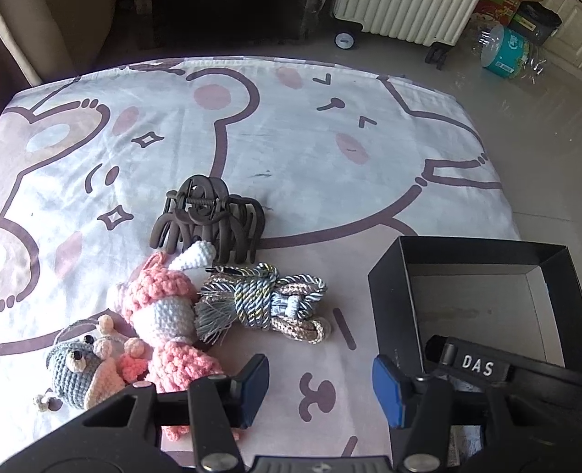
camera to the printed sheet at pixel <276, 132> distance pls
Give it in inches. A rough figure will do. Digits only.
14
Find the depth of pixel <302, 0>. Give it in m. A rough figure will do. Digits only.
0.64
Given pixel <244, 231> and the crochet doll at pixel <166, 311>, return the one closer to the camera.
crochet doll at pixel <166, 311>
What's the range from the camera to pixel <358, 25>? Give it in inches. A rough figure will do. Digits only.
29
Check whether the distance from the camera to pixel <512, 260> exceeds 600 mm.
Nope
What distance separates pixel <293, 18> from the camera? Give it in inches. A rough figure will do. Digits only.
27
